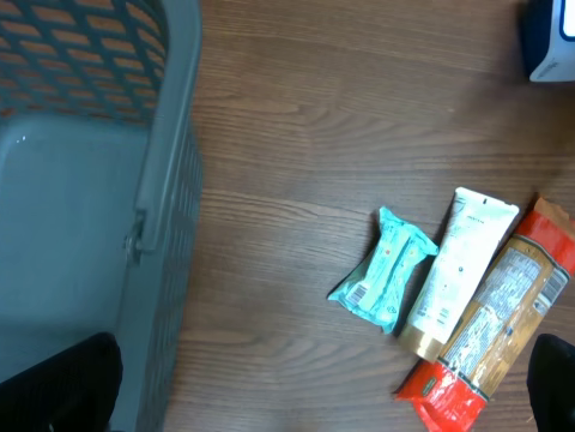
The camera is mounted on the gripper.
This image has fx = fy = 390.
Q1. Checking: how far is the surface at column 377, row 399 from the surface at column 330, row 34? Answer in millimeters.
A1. about 458 millimeters

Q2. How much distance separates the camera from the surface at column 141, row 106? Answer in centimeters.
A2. about 40.9 centimeters

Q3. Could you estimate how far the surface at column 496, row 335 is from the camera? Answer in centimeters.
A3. about 42.7 centimeters

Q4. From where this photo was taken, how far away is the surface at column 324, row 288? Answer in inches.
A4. about 18.2 inches

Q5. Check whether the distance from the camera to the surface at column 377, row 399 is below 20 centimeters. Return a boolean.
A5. false

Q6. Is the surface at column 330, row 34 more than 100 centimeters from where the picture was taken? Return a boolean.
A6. false

